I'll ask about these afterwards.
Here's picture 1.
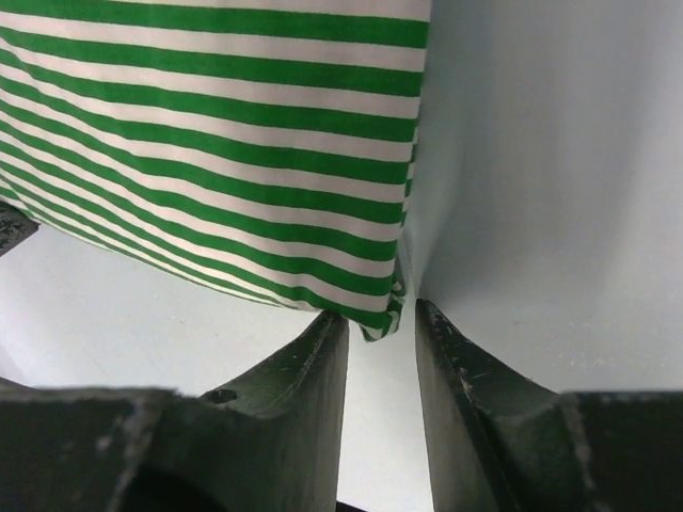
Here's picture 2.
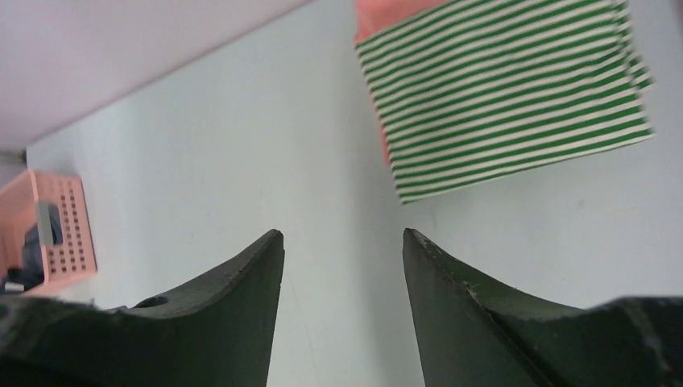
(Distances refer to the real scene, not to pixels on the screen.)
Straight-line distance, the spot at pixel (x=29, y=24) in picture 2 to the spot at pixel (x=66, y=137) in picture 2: 34.0 cm.
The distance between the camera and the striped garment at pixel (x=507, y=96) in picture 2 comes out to 30.5 cm.
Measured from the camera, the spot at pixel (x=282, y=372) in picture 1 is 8.8 cm away.
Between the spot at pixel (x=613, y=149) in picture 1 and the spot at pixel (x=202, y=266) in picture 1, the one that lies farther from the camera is the spot at pixel (x=202, y=266) in picture 1.
